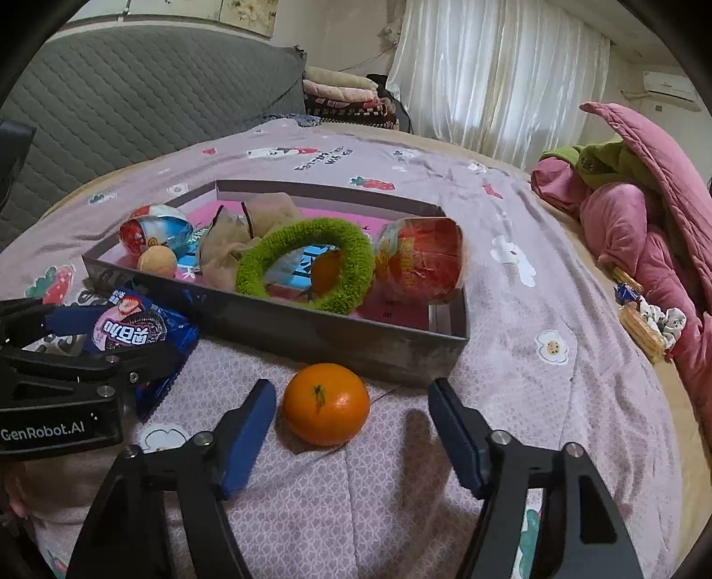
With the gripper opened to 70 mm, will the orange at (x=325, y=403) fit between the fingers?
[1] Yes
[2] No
[1]

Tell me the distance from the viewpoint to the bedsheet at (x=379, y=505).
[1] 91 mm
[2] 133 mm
[1]

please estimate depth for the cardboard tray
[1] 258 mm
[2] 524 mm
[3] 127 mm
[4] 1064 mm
[3]

